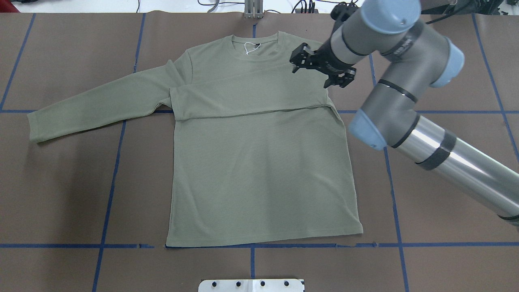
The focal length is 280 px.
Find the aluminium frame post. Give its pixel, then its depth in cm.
(253, 9), 99.2 cm
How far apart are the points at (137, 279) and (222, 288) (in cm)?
22.2
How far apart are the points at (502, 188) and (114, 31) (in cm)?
116.2
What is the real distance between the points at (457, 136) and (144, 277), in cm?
99.3
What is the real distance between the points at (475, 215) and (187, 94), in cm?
91.8
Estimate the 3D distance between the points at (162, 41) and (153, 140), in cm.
37.2
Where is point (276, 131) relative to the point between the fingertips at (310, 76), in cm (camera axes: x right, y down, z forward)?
-8.0, 13.4, 14.0
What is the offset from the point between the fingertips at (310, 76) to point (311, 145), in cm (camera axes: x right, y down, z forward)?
2.5, 17.8, 12.4
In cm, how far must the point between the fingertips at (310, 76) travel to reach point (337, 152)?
25.1
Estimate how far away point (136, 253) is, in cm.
74.5
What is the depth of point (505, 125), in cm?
89.3
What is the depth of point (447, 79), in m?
0.48
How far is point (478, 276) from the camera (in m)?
0.74
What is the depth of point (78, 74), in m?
0.94
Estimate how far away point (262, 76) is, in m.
0.94
